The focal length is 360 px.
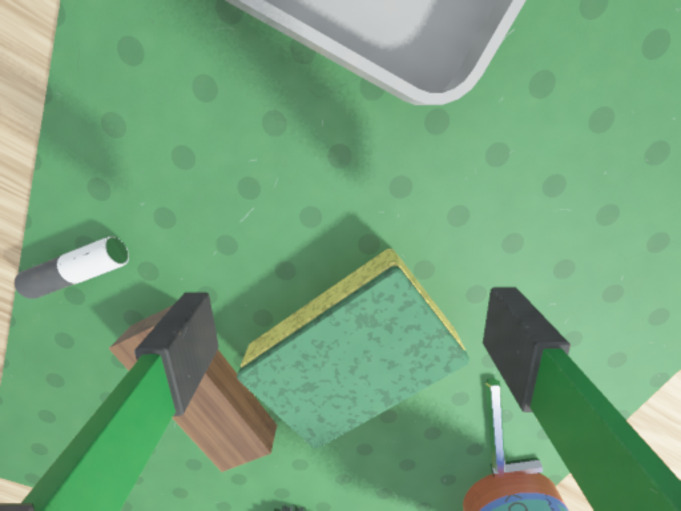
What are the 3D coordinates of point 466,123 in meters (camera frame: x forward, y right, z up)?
(0.149, 0.052, 0.055)

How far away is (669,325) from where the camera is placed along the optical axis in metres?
0.18

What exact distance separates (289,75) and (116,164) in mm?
85

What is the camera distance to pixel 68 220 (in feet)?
0.55

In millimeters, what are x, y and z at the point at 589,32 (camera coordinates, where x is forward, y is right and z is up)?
(136, 95, 85)

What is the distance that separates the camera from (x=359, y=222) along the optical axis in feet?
0.55

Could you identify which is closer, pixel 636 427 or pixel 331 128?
pixel 331 128

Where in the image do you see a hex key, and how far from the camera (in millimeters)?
(496, 438), 208 millimeters

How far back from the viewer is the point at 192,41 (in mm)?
139

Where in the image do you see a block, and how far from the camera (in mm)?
(213, 406), 184 mm

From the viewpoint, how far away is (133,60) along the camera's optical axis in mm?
142

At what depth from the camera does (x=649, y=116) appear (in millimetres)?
147

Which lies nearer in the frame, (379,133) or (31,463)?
(379,133)

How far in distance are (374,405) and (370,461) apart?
0.251ft

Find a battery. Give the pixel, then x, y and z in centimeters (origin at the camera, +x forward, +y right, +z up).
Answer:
(72, 268), at (16.1, -12.0, -0.6)

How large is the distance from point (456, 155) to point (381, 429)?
0.529 feet

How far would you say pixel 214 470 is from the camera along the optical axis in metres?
0.23

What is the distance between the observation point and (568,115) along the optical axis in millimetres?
148

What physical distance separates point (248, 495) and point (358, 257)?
18.6 cm

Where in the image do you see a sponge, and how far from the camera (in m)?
(353, 351), 0.162 m
